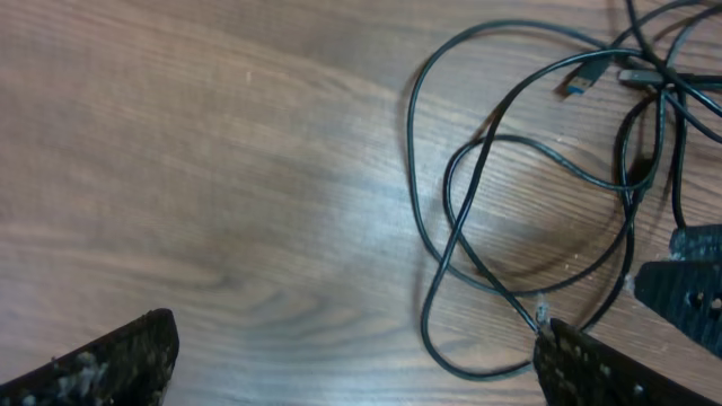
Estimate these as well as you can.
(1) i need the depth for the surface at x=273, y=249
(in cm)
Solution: 25.9
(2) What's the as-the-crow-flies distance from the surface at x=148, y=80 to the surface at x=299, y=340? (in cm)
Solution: 21.2
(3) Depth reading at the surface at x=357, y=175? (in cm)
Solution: 26.4
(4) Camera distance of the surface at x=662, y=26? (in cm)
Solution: 28.3
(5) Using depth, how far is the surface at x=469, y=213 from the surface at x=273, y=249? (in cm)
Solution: 14.4
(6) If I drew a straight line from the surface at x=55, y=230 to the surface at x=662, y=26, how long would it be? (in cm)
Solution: 47.4
